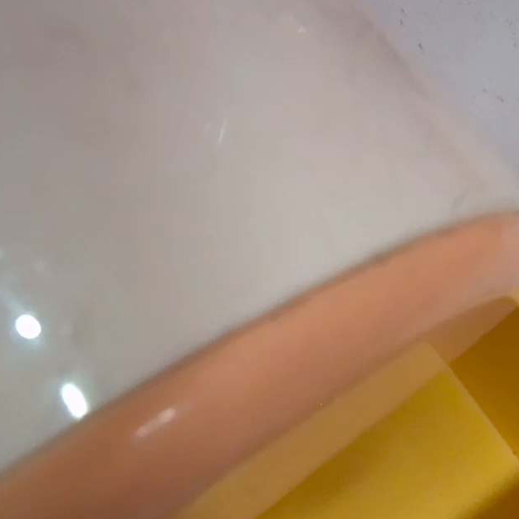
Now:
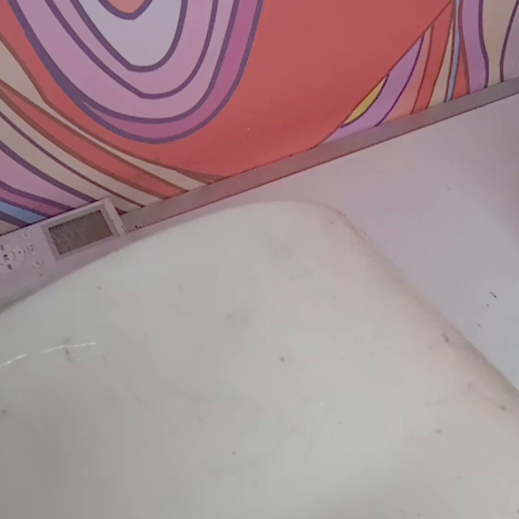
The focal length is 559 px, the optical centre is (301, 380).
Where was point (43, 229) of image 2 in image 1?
out of view
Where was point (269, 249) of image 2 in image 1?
out of view
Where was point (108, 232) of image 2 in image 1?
out of view
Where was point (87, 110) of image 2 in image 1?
out of view
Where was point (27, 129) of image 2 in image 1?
out of view
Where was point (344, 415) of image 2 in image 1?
out of view
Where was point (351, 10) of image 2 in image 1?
out of view
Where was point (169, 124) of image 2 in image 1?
out of view
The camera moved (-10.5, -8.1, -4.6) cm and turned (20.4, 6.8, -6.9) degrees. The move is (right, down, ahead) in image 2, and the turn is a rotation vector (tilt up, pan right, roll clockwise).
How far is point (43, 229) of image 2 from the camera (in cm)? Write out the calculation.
Match in image 1: out of view, so can't triangulate
Depth by eye ≈ 43.2 cm
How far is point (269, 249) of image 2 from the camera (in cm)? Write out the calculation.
Match in image 1: out of view, so can't triangulate
Depth by eye ≈ 15.0 cm
